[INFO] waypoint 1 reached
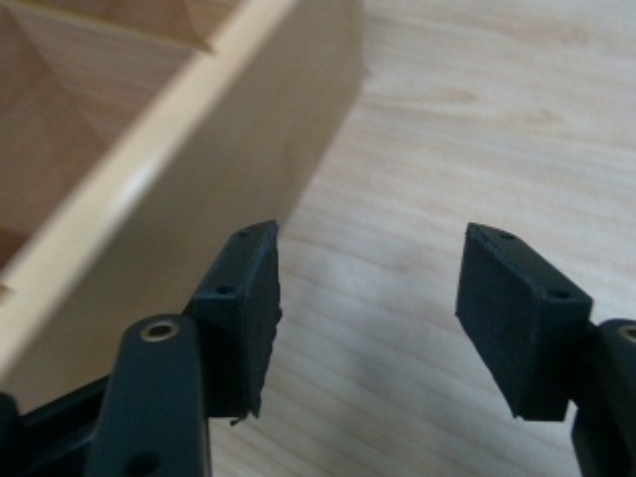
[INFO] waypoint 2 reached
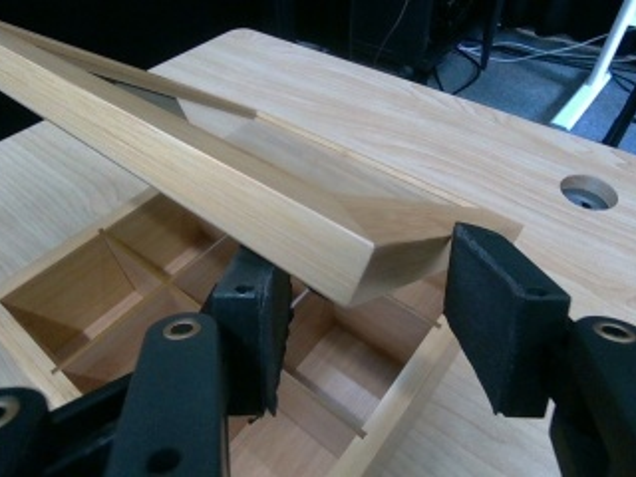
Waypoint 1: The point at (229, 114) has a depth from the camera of 106 mm.
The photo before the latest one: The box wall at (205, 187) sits 107 mm from the camera.
